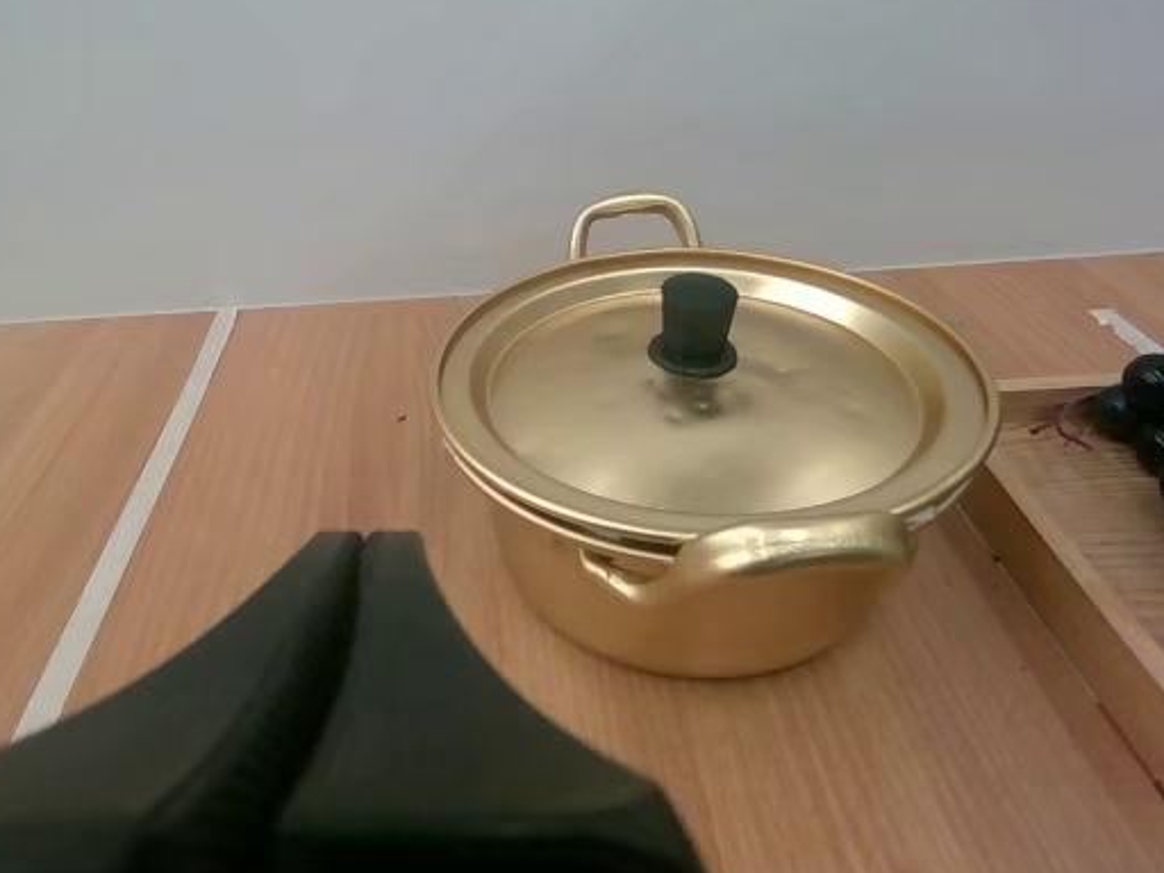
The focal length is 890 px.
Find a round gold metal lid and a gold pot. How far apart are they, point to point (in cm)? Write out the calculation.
Round gold metal lid: at (851, 405), depth: about 26.1 cm
Gold pot: at (710, 439), depth: about 25.0 cm
Offset in the image plane: about 4.6 cm
Depth offset = 26.1 - 25.0 = 1.1 cm
Distance = sqrt(offset in the image plane^2 + depth offset^2) = sqrt(4.6^2 + 1.1^2) = 4.7 cm
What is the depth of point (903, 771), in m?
0.24
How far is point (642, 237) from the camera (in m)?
0.48
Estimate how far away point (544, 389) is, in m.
0.28
